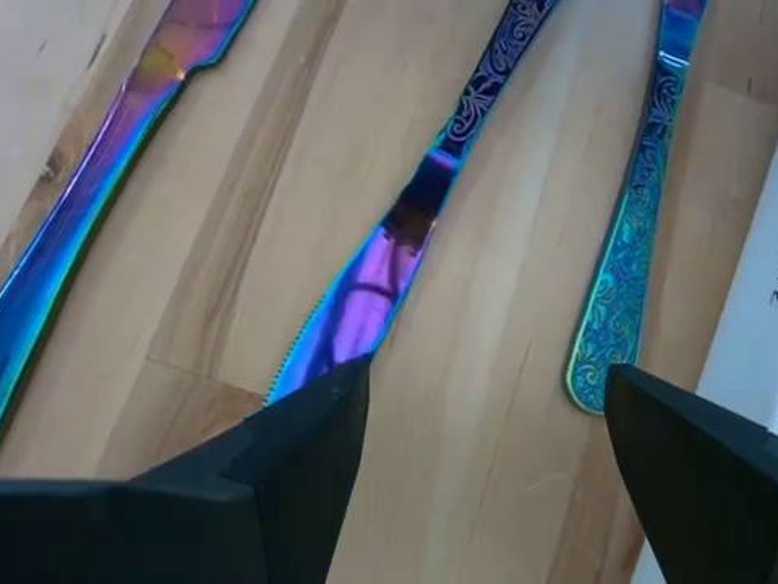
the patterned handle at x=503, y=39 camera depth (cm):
16.6
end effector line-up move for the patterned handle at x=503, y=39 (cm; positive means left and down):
-0.9, -7.6
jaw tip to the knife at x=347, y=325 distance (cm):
4.9
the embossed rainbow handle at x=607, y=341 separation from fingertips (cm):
5.4
